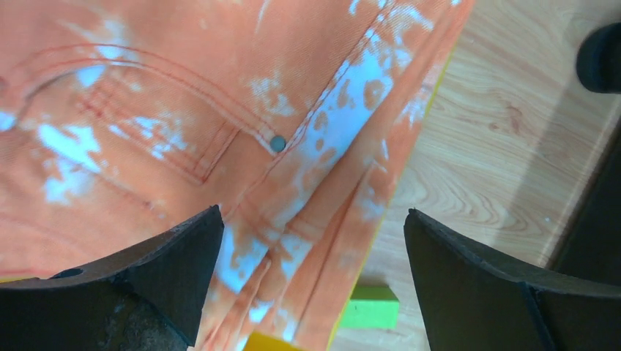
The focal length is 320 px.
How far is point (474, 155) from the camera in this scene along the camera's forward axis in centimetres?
26.4

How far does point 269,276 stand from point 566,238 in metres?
0.28

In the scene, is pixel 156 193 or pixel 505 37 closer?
pixel 156 193

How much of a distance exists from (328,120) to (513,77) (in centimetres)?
19.4

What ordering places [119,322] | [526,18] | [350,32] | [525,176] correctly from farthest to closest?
1. [525,176]
2. [526,18]
3. [350,32]
4. [119,322]

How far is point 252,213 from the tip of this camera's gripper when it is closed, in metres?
0.03

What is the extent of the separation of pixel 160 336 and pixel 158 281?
0.053ft

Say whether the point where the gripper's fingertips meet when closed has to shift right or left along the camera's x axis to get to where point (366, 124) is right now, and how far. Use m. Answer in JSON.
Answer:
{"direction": "right", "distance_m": 0.026}

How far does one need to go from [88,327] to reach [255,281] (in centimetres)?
10.2

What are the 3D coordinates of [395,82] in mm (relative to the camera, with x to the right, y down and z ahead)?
(39, -48, 157)

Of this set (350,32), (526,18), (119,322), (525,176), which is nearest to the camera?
(119,322)

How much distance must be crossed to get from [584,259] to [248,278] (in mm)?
292

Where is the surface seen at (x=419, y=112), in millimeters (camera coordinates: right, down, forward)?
(55, -35, 168)

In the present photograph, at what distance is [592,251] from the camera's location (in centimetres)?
26.9

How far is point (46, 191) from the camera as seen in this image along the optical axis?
0.14 m

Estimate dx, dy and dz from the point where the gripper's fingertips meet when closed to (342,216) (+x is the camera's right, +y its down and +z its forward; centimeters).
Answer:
(1.5, 0.2, 1.7)

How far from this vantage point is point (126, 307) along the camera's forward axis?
7.2 cm

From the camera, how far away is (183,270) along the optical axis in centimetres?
10.4

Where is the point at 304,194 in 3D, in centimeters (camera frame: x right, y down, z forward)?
(-0.6, 0.8, 15.6)

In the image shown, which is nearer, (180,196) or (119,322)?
(119,322)

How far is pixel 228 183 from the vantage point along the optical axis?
6.17 inches

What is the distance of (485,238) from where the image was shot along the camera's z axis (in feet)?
0.91

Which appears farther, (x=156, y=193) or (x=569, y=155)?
(x=569, y=155)

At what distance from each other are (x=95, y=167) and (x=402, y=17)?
0.530 ft

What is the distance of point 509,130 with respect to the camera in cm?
26.3

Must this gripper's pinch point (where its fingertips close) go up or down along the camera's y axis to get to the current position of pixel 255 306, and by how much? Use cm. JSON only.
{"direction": "down", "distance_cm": 4.8}

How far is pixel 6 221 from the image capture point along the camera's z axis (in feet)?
0.46
